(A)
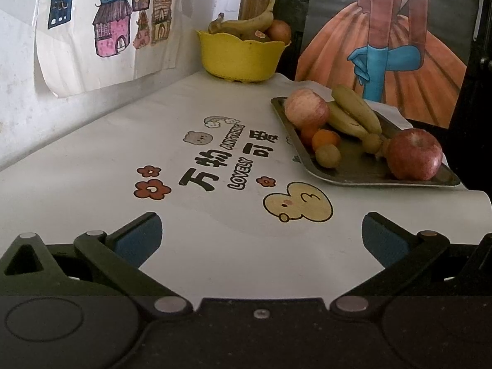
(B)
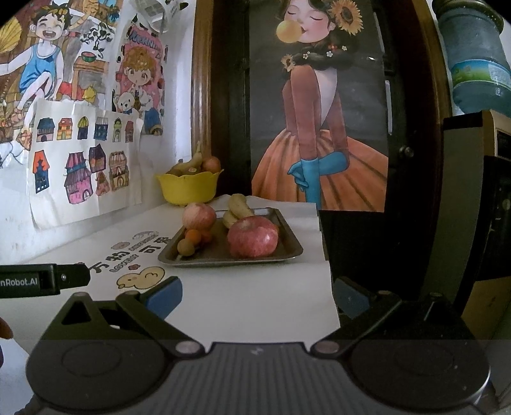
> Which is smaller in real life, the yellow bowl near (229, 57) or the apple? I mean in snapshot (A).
apple
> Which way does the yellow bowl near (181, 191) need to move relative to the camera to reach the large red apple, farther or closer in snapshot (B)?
closer
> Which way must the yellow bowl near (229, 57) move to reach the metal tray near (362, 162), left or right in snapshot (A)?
right
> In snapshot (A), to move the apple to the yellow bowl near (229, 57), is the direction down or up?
up
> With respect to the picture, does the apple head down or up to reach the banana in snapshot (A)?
up
